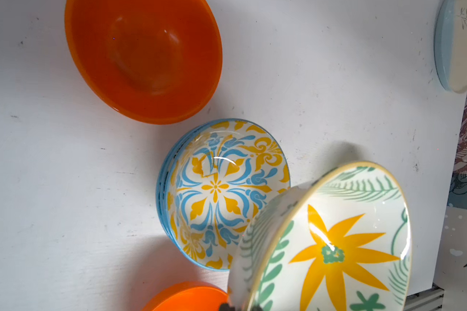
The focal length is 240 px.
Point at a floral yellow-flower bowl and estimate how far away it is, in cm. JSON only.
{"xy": [224, 171], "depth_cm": 24.4}
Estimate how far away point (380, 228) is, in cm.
14.6
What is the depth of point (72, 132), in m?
0.209
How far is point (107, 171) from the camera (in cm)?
22.5
